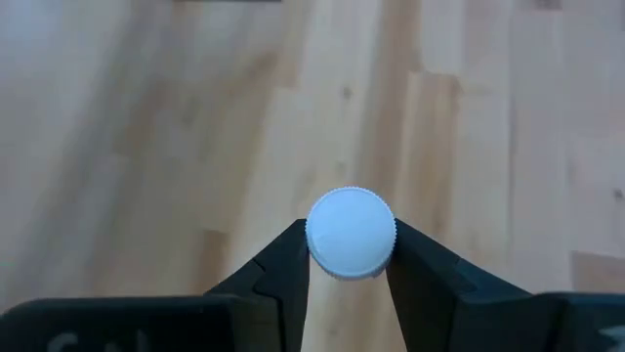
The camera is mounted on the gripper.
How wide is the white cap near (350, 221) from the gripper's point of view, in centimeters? about 3 cm
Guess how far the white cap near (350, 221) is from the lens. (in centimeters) about 10 cm
